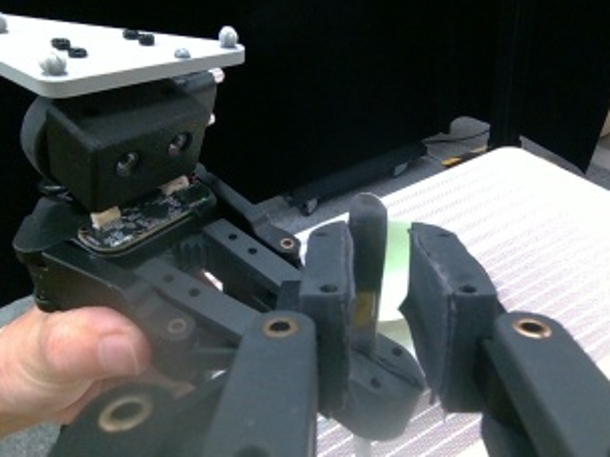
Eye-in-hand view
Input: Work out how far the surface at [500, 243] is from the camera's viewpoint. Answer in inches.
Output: 17.7in.
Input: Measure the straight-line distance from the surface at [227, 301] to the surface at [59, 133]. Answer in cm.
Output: 6.5cm.
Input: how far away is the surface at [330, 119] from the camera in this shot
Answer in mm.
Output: 1484mm.
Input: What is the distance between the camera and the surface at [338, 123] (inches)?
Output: 59.3in.
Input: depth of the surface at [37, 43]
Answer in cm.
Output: 11.9cm.
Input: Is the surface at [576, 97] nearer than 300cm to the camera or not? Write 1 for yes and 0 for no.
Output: 1
